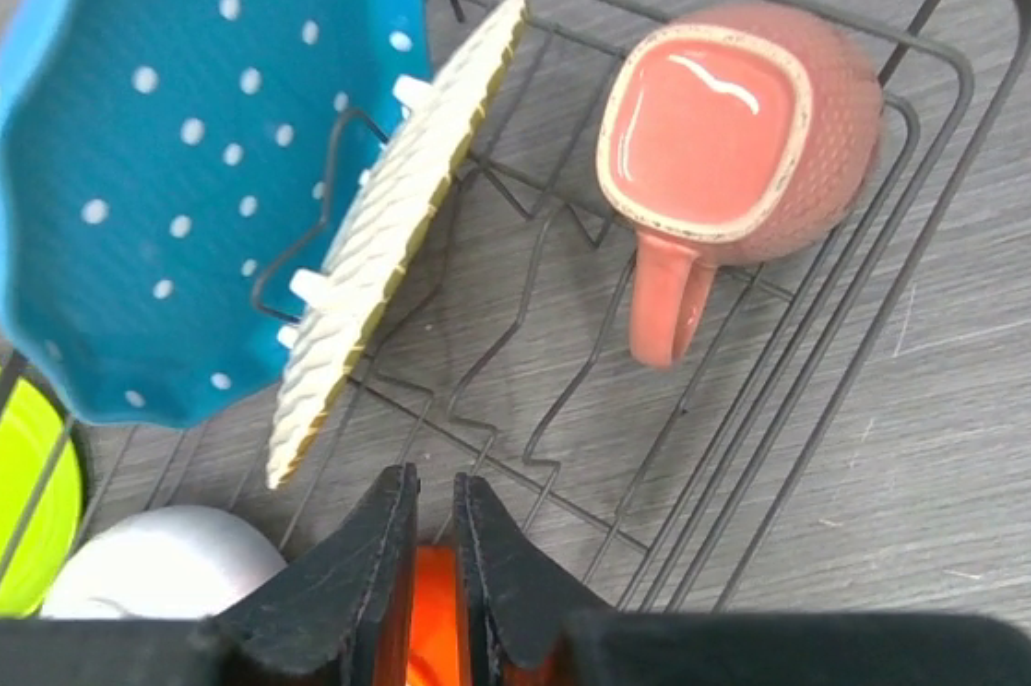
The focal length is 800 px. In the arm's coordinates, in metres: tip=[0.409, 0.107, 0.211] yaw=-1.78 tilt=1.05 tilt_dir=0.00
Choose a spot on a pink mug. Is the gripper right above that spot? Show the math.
Pink mug: at (742, 113)
Going straight down, the gripper lands at: (593, 499)
Offset right in the picture ≈ 0.060 m
Offset up in the picture ≈ 0.090 m
Picture right, in the arm's axes = (cos(yaw), sin(yaw)) = (cos(-1.78), sin(-1.78)) = (-0.208, -0.978)
Picture up, in the arm's axes = (-sin(yaw), cos(yaw)) = (0.978, -0.208)
Move = offset right * picture right + offset up * picture up = 0.060 * (-0.208, -0.978) + 0.090 * (0.978, -0.208) = (0.076, -0.077) m
Goal = tip + move = (0.409, 0.107) + (0.076, -0.077) = (0.485, 0.030) m
Length of the move = sqrt(0.076^2 + (-0.077)^2) = 0.108 m
Lined up (within 0.02 m)? 0.108 >= 0.02, so no
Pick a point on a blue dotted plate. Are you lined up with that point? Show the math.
Blue dotted plate: at (183, 67)
Going straight down, the gripper lands at: (593, 499)
Offset right in the picture ≈ -0.092 m
Offset up in the picture ≈ 0.124 m
Picture right, in the arm's axes = (cos(yaw), sin(yaw)) = (cos(-1.78), sin(-1.78)) = (-0.208, -0.978)
Picture up, in the arm's axes = (-sin(yaw), cos(yaw)) = (0.978, -0.208)
Move = offset right * picture right + offset up * picture up = -0.092 * (-0.208, -0.978) + 0.124 * (0.978, -0.208) = (0.140, 0.064) m
Goal = tip + move = (0.409, 0.107) + (0.140, 0.064) = (0.549, 0.171) m
Length of the move = sqrt(0.140^2 + 0.064^2) = 0.154 m
Lined up (within 0.02 m)? 0.154 >= 0.02, so no
